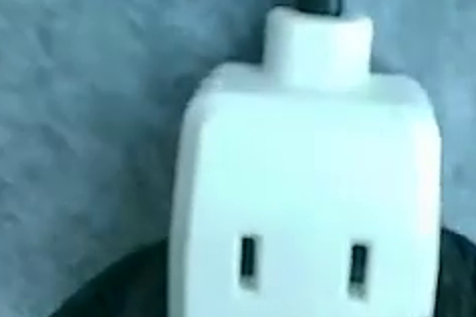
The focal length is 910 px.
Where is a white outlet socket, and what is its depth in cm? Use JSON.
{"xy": [305, 285], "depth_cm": 10.1}
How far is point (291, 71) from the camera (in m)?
0.10
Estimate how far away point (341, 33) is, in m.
0.10
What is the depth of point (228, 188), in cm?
10.0
